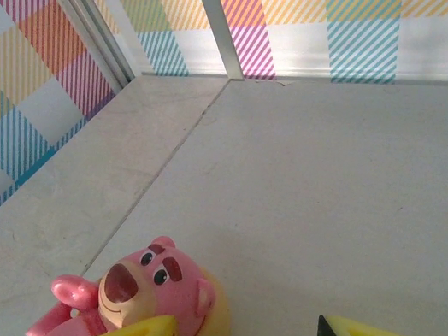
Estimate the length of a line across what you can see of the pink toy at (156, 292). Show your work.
True size ≈ 4.8 cm
Edges: (56, 298), (213, 290)
Apparent size = sqrt((213 - 56)^2 + (298 - 290)^2) = 157 px
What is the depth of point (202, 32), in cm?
52.8
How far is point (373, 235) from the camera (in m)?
0.127
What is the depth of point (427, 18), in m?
0.374
